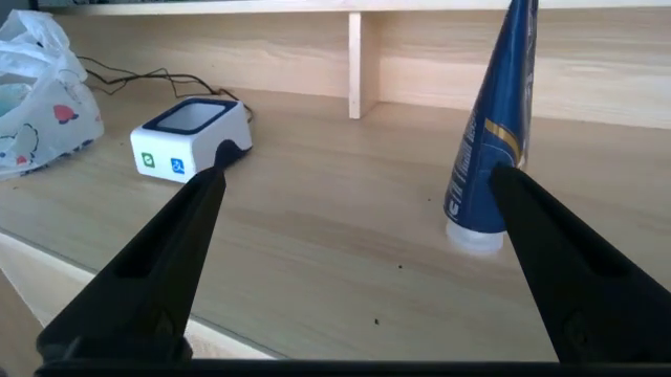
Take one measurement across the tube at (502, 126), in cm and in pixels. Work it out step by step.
True span ≈ 3.8 cm
Opposite edges: (470, 117), (529, 134)
Apparent span = √((529 - 470)² + (134 - 117)²) = 61 px
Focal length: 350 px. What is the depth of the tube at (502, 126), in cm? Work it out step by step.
Distance from the camera = focal length · true span / apparent span = 350 · 3.8 / 61 = 21.8 cm
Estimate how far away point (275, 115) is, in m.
0.600
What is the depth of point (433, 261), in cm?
28.0
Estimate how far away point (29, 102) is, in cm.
44.7
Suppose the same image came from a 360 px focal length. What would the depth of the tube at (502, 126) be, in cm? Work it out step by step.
Distance from the camera = focal length · true span / apparent span = 360 · 3.8 / 61 = 22.4 cm
